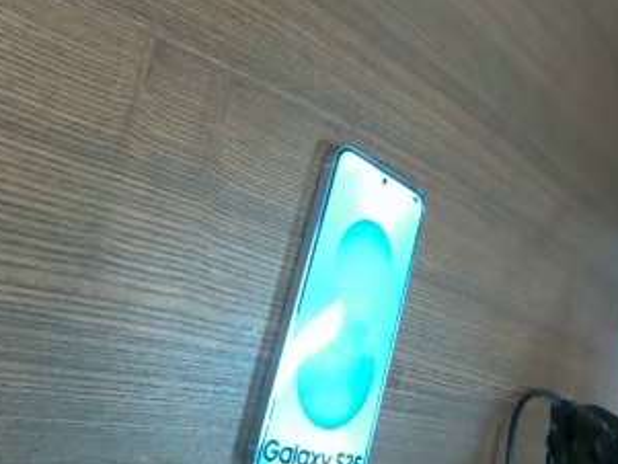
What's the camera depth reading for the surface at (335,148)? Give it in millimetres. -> 304 mm.
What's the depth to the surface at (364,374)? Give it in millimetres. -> 312 mm.
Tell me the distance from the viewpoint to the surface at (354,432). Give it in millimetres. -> 308 mm.
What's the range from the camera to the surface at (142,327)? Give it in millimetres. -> 233 mm.
